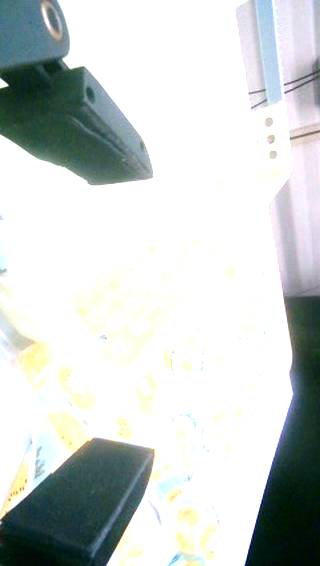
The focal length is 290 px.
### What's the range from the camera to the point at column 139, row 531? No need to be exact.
0.25 metres

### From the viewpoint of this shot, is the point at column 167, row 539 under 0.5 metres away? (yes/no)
yes

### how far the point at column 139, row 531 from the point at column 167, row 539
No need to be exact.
0.05 metres

